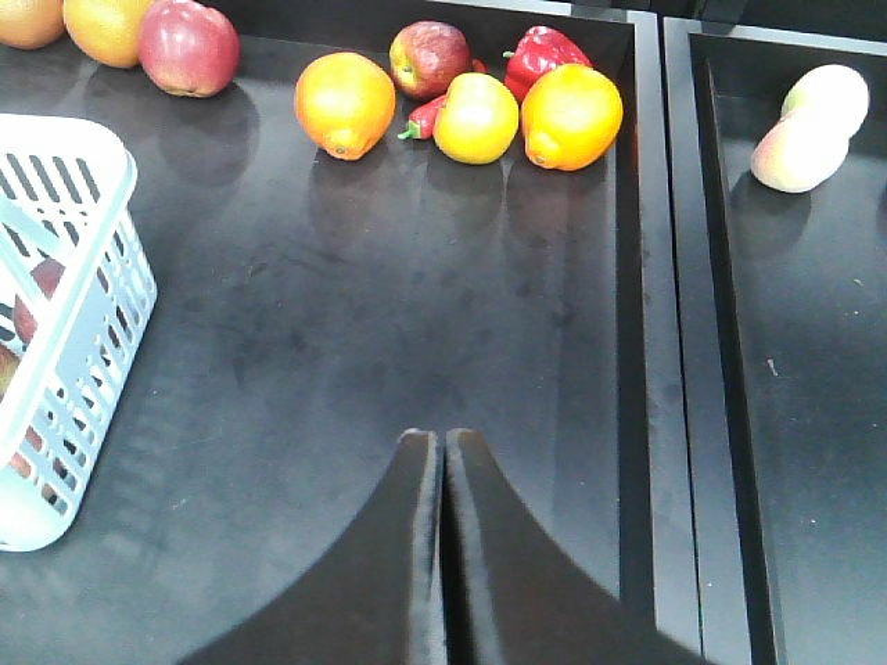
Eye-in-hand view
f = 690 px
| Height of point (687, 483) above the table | 2.5 inches |
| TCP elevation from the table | 13.8 inches |
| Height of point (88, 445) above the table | 1.2 inches |
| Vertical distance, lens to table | 18.3 inches |
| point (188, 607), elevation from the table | 0.0 inches |
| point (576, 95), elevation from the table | 3.2 inches |
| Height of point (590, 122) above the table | 2.6 inches |
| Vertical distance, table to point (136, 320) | 1.0 inches |
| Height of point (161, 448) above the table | 0.0 inches |
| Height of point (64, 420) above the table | 2.9 inches |
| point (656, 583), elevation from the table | 2.5 inches |
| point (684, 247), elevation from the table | 2.5 inches |
